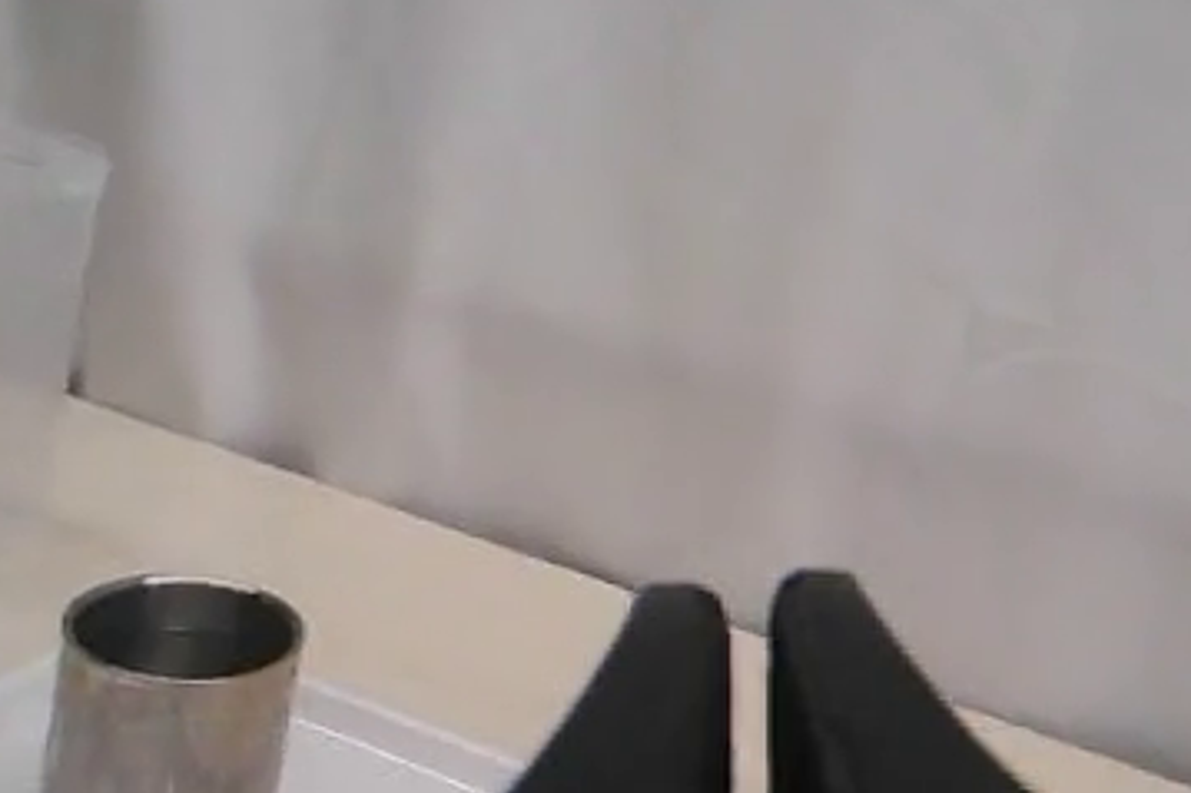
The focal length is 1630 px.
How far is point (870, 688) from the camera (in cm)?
9.7
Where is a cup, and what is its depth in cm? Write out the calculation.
Pixel: (174, 688)
Endpoints: (51, 735), (281, 767)
Span in the image = √((281 - 51)² + (767 - 735)²) = 232 px
Physical span ≈ 6.8 cm
Depth = focal length · physical span / span in the image = 1630 · 6.8 / 232 = 47.8 cm
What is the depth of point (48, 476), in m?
0.720
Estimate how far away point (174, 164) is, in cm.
84.5
